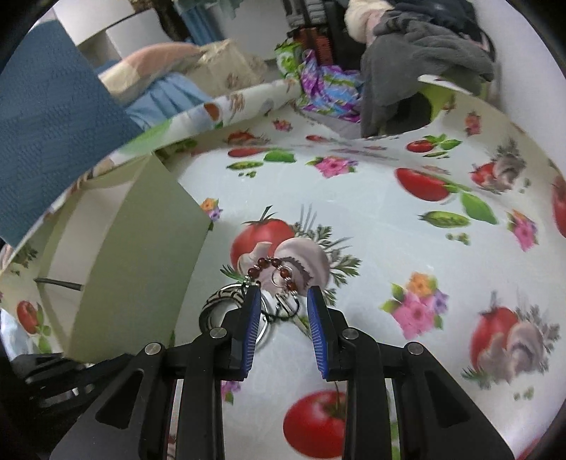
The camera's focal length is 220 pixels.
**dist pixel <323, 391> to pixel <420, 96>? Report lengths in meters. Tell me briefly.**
The straight-line distance between pixel <323, 391> and pixel <420, 96> is 0.577 m.

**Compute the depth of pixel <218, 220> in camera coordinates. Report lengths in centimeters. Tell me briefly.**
The depth of pixel <218, 220> is 23.4 cm.

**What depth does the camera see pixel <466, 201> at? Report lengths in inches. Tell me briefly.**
Looking through the camera, pixel <466, 201> is about 6.3 in away.

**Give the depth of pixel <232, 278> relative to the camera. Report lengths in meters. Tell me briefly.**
The distance between the lens and pixel <232, 278> is 0.195 m.

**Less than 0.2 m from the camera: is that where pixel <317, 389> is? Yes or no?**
Yes.

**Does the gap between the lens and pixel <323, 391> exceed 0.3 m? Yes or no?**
No.

